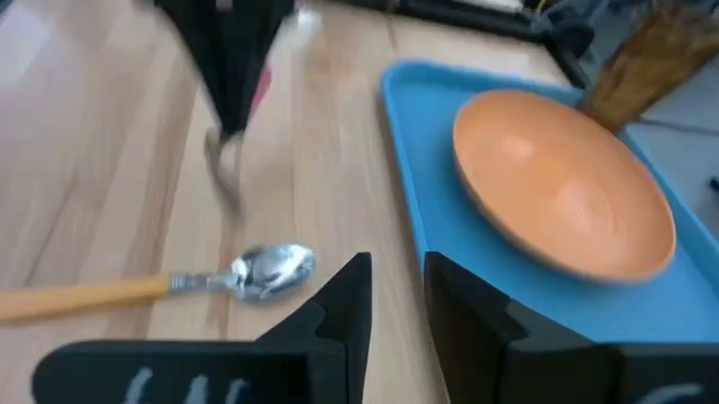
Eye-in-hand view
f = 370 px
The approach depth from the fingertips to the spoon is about 119mm.
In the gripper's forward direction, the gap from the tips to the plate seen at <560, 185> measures 281mm.
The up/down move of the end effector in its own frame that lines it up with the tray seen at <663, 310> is 153mm down.
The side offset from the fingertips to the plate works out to 205mm to the right.
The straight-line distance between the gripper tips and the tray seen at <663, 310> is 359mm.
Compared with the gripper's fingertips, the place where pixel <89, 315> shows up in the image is lower.
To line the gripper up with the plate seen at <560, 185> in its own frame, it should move 205mm to the right and 64mm down.
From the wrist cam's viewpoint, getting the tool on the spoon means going down.
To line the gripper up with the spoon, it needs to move 71mm to the left.
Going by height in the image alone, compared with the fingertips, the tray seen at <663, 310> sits lower.
